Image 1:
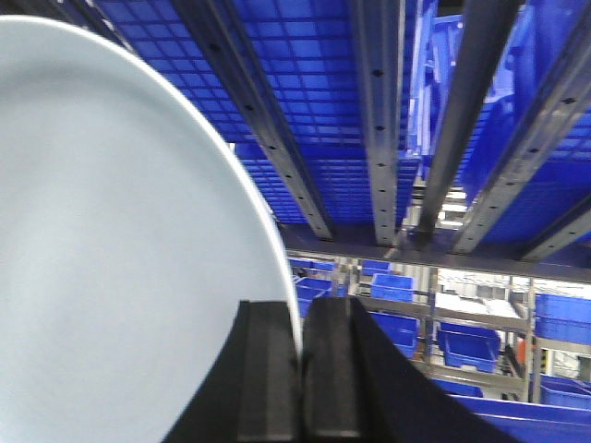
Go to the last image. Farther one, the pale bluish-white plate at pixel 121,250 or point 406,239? Point 406,239
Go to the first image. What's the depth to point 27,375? 6.7 inches
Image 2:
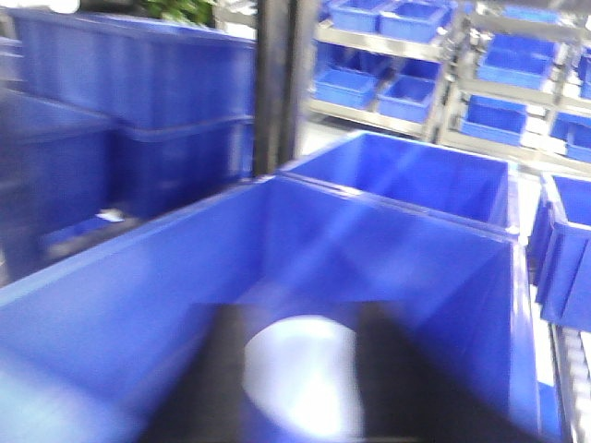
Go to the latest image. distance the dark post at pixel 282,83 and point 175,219 18.9 inches
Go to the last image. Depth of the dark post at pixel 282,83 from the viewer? 34.4 inches
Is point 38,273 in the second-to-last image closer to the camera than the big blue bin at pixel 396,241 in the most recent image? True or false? True
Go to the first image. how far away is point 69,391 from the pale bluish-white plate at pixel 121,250 2.2 inches
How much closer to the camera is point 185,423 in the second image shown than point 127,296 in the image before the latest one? 3.2 inches
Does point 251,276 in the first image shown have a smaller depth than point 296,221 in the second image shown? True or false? True
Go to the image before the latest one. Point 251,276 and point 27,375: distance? 4.0 inches
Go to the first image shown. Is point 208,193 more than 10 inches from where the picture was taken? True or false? False
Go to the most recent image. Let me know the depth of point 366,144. 40.9 inches
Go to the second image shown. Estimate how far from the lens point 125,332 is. 17.0 inches
